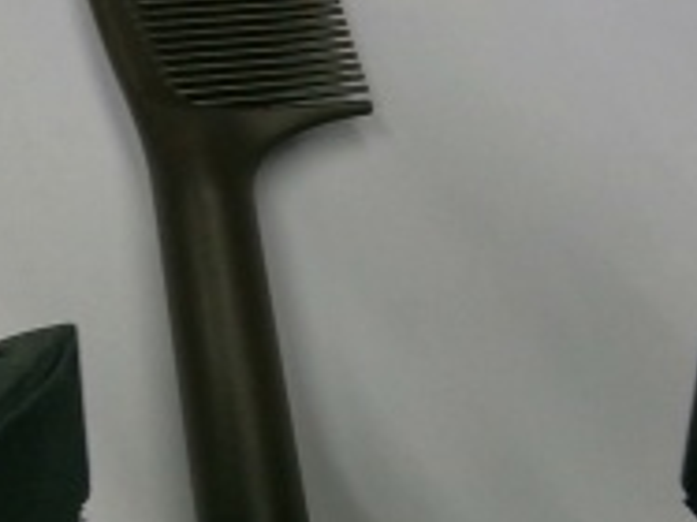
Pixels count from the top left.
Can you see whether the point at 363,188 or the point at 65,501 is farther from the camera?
point at 363,188
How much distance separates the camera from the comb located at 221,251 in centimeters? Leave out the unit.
14.3
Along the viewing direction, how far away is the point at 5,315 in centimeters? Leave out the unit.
15.1
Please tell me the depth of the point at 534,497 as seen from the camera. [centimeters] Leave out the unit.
14.9
